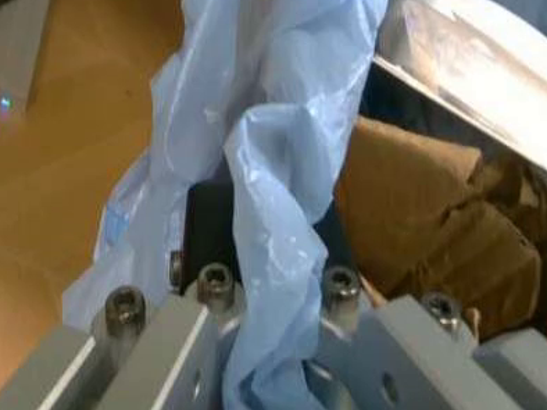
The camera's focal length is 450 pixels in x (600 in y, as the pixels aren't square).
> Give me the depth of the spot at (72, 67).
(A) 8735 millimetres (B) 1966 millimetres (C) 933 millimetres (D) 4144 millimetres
(C)
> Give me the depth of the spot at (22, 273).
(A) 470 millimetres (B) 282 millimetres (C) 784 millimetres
(C)
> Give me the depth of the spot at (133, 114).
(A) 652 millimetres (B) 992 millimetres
(B)
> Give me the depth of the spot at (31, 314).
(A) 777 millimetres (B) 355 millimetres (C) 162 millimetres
(A)
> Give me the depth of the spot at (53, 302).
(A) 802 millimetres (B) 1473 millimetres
(A)
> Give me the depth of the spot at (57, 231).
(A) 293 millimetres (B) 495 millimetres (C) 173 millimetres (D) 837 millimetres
(D)
